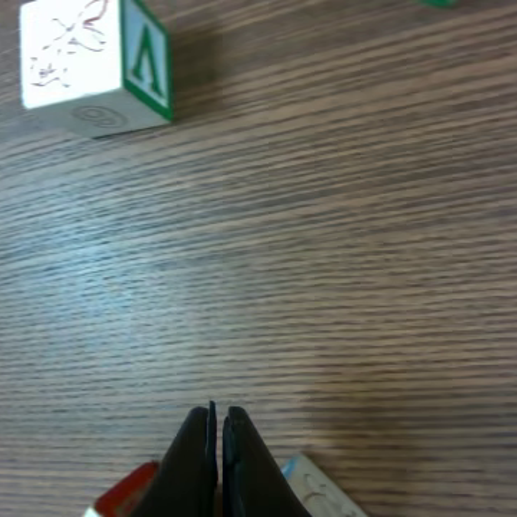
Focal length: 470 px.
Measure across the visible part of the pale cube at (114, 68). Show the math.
Real size ≈ 4.1 cm
Edge pixels: (22, 68), (170, 68)
Size in pixels = 170 − 22 = 148 px
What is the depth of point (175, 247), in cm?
13.9
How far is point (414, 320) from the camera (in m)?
0.117
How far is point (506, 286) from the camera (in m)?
0.110
